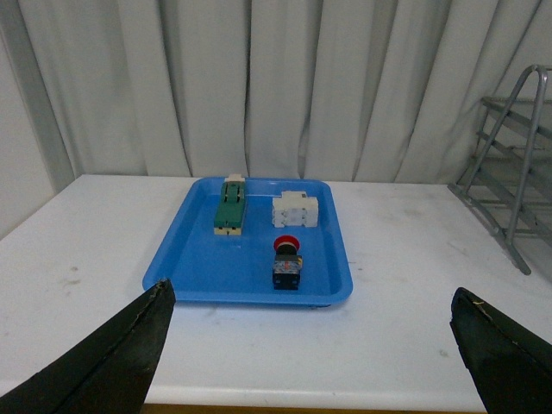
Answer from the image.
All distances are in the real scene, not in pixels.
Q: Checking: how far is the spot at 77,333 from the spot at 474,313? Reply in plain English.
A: Taking depth into account, the spot at 77,333 and the spot at 474,313 are 430 mm apart.
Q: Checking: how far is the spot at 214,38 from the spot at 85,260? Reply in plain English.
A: Taking depth into account, the spot at 214,38 and the spot at 85,260 are 403 mm apart.
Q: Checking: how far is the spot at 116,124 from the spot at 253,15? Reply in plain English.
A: Taking depth into account, the spot at 116,124 and the spot at 253,15 are 326 mm apart.
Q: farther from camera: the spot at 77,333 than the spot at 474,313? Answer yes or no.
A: yes
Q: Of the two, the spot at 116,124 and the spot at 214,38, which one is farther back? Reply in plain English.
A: Between the spot at 116,124 and the spot at 214,38, the more distant from the lens is the spot at 116,124.
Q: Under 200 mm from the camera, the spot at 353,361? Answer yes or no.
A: no
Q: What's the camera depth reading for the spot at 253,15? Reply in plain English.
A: The spot at 253,15 is at a depth of 543 mm.
